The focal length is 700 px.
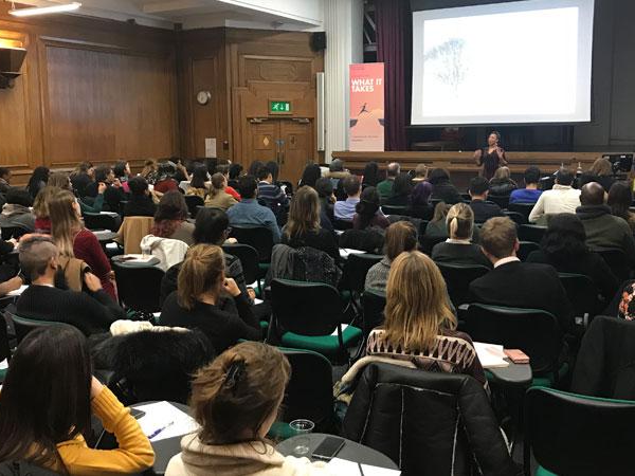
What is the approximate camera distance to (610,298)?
15.6ft

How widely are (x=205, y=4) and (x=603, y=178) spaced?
24.9 feet

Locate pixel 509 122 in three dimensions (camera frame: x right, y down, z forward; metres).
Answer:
(3.62, -2.19, 13.05)

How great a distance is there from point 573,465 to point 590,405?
29cm

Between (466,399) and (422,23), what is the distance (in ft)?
41.1

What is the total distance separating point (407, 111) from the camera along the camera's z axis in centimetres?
1447

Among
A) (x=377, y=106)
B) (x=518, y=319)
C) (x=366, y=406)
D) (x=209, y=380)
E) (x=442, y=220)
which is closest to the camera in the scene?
(x=209, y=380)

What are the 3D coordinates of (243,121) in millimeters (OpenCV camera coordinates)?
(-1444, -2301, 13780)

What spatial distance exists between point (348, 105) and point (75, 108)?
206 inches

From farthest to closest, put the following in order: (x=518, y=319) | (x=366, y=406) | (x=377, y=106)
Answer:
(x=377, y=106)
(x=518, y=319)
(x=366, y=406)

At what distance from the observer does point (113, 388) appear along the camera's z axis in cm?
288

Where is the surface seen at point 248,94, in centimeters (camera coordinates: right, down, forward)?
(-136, -282, 1377)

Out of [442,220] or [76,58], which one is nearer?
[442,220]

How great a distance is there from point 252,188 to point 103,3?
294 inches

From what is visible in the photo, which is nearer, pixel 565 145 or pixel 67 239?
pixel 67 239

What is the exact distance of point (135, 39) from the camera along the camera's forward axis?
13217mm

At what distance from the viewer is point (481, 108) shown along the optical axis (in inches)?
525

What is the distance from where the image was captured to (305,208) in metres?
5.07

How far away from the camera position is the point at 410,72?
1436cm

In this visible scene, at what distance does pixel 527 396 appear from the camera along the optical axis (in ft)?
8.10

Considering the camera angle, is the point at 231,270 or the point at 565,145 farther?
the point at 565,145

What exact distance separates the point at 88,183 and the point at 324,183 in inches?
137

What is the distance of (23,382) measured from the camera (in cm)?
187
